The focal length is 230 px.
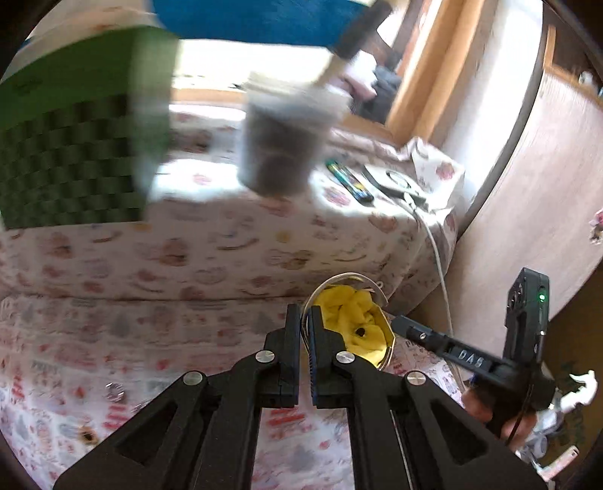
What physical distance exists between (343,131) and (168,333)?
33.9cm

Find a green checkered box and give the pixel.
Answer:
[75,151]

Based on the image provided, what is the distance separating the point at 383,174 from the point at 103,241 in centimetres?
33.5

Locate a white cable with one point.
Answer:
[437,256]

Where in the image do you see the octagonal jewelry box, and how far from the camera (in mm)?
[388, 339], 259 mm

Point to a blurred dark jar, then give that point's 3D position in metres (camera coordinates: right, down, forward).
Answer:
[283, 147], at (-0.014, -0.084, 0.174)

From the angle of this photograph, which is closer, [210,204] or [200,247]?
[210,204]

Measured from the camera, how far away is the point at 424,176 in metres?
0.32

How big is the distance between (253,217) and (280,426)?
203 millimetres

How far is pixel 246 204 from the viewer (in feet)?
0.61

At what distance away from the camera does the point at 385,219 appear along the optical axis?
242 mm

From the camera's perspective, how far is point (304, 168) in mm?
199

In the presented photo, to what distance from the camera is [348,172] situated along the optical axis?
0.27 meters

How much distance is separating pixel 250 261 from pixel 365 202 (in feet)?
0.46

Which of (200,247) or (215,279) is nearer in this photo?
(200,247)

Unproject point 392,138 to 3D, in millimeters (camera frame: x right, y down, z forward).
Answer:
(160, -196, 343)

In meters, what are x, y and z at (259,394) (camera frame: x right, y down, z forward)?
(-0.014, 0.048, 0.066)

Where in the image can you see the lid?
(349,281)

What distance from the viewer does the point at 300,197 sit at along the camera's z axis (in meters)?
0.21

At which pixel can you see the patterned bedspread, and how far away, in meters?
[189, 264], 0.211 meters

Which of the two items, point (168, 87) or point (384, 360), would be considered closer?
point (168, 87)

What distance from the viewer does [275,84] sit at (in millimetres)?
131

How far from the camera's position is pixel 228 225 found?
0.635 ft
